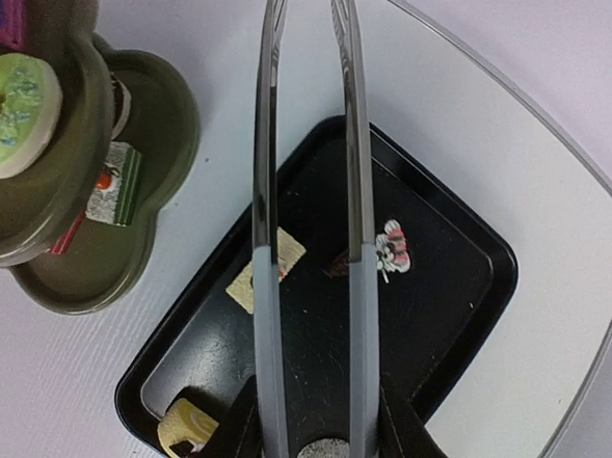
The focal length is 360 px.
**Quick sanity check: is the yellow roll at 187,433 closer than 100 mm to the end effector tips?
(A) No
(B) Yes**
(A)

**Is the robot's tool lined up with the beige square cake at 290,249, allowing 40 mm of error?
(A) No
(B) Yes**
(A)

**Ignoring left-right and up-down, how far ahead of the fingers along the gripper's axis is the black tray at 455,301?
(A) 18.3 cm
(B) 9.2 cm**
(A)

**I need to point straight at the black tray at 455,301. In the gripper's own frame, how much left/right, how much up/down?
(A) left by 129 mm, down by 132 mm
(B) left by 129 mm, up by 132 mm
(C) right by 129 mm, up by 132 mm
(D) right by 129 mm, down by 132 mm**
(D)

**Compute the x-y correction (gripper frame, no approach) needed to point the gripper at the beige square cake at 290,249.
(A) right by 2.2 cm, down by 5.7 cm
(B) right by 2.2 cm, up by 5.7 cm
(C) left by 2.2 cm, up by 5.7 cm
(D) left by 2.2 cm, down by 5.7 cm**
(D)

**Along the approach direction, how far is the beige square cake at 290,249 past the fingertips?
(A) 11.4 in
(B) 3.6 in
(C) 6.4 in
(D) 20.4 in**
(C)

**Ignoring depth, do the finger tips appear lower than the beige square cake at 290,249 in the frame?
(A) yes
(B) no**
(A)

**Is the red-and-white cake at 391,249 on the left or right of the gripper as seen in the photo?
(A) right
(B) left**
(A)

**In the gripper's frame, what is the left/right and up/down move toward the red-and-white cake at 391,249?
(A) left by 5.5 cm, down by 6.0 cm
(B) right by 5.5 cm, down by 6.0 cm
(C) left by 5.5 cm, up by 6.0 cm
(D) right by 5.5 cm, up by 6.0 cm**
(B)

